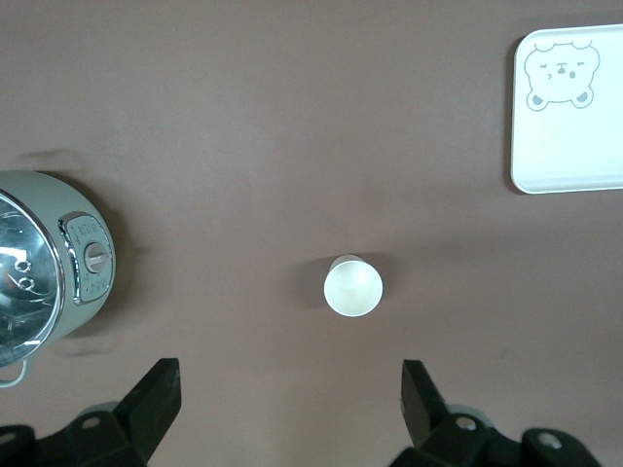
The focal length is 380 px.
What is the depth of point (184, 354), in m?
0.608
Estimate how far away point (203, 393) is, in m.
0.620
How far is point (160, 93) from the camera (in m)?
0.536
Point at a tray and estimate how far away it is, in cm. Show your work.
Location: (569, 175)
Endpoints: (566, 28), (566, 192)
Span in the image = 192 - 28 = 164 px
Real span ≈ 22.3 cm
Distance from the camera = focal length · real span / span in the image = 380 · 22.3 / 164 = 51.7 cm
